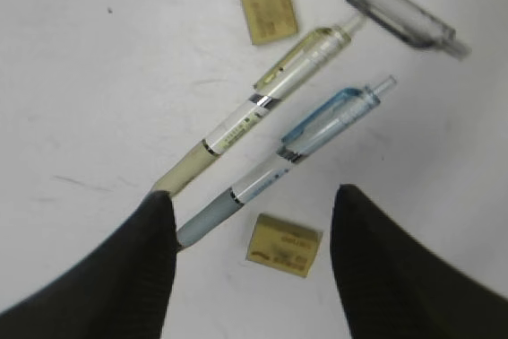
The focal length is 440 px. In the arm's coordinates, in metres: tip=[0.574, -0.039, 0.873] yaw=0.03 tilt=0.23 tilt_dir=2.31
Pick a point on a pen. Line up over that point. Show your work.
Pen: at (421, 30)
Where the gripper would land: (280, 132)
Offset right in the picture ≈ 0.059 m
Offset up in the picture ≈ 0.048 m
Picture right, in the arm's axes = (cos(yaw), sin(yaw)) = (cos(0.03), sin(0.03)) = (1.000, 0.030)
Picture up, in the arm's axes = (-sin(yaw), cos(yaw)) = (-0.030, 1.000)
Move = offset right * picture right + offset up * picture up = 0.059 * (1.000, 0.030) + 0.048 * (-0.030, 1.000) = (0.058, 0.050) m
New position = tip + move = (0.574, -0.039) + (0.058, 0.050) = (0.632, 0.011) m
Distance to move = sqrt(0.058^2 + 0.050^2) = 0.077 m
Lined up to begin with (within 0.02 m)? 0.077 >= 0.02, so no
